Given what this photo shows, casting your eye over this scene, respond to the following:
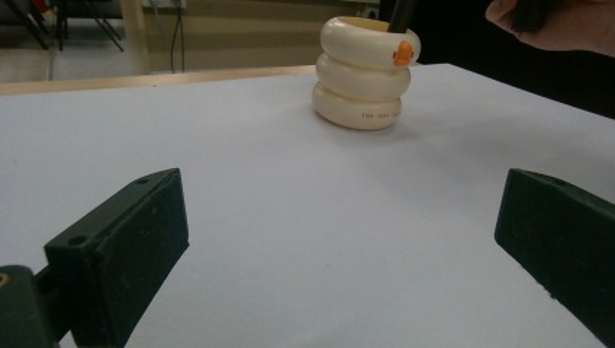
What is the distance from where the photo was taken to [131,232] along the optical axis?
0.06 m

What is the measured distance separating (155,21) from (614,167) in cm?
152.0

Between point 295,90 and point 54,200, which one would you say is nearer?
point 54,200

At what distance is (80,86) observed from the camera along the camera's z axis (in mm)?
382

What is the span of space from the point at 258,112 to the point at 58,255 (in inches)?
11.65

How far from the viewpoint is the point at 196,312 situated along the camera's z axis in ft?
0.48

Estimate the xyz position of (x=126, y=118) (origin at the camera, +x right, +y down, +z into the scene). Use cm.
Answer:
(-16.8, -5.2, 29.3)

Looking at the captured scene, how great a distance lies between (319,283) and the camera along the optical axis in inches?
6.59

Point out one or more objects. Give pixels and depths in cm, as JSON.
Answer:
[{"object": "cup", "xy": [363, 71], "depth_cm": 30.0}]

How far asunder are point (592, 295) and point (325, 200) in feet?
0.54

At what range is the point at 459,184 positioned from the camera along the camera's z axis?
0.876 ft

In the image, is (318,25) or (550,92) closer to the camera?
(550,92)

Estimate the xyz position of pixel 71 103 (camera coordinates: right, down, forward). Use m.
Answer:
(-0.226, -0.067, 0.300)

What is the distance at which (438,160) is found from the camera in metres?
0.30

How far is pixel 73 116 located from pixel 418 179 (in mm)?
309

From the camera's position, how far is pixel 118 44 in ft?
9.27

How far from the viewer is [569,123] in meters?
0.43

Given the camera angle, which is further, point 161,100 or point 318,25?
point 318,25
